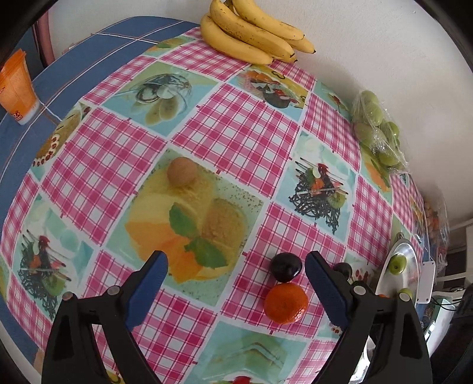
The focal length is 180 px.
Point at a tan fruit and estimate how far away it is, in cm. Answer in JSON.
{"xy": [181, 171], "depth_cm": 15.0}
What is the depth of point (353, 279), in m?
0.194
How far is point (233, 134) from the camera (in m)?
0.197
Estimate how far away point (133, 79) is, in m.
0.182
